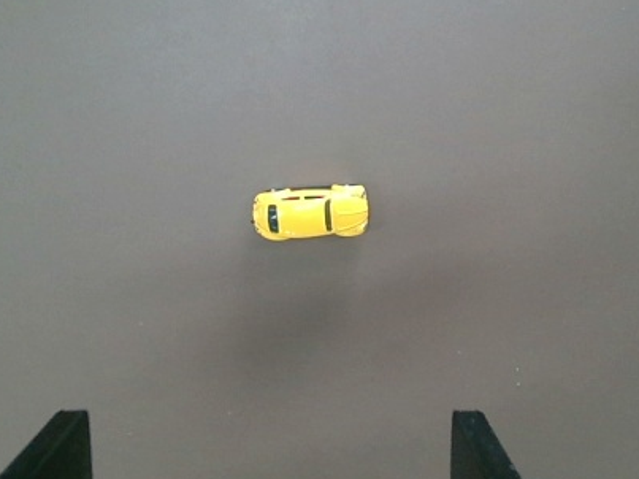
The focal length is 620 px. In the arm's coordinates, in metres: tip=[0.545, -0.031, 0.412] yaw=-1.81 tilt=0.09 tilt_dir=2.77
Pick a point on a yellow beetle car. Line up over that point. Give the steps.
Yellow beetle car: pixel (295, 211)
Going straight down, the gripper lands at: (306, 179)
Offset right in the picture ≈ -0.011 m
Offset up in the picture ≈ -0.024 m
Picture right, in the arm's axes = (cos(yaw), sin(yaw)) = (cos(-1.81), sin(-1.81)) = (-0.237, -0.972)
Picture up, in the arm's axes = (-sin(yaw), cos(yaw)) = (0.972, -0.237)
Move = offset right × picture right + offset up × picture up = -0.011 × (-0.237, -0.972) + (-0.024) × (0.972, -0.237) = (-0.021, 0.016) m
New position = tip + move = (0.545, -0.031) + (-0.021, 0.016) = (0.524, -0.015) m
Distance to move = √((-0.021)² + 0.016²) = 0.026 m
Lined up to begin with (within 0.02 m)? 0.026 ≥ 0.02, so no
